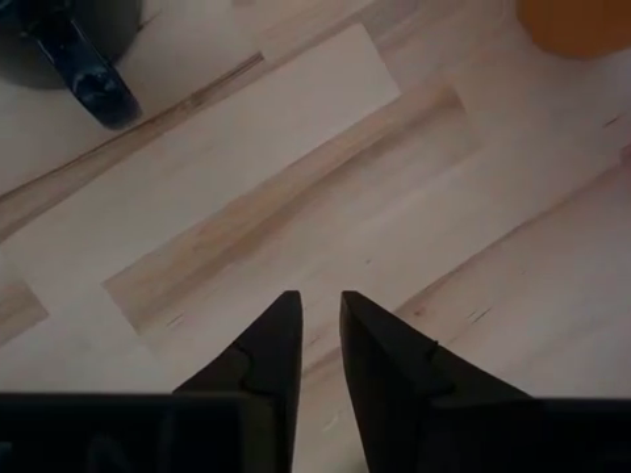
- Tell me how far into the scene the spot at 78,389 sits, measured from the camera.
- Approximately 20.1 cm.
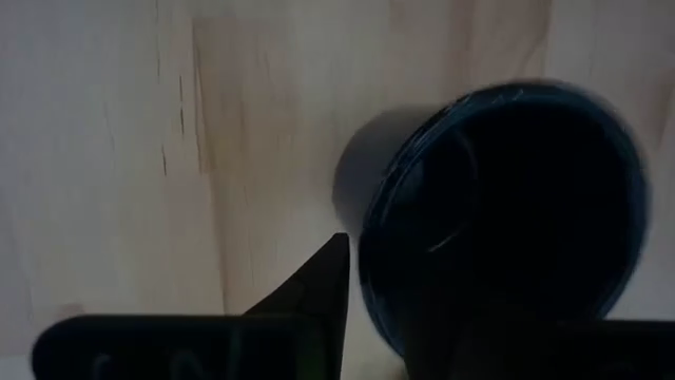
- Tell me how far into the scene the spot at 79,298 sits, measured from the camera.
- Approximately 17.6 cm.
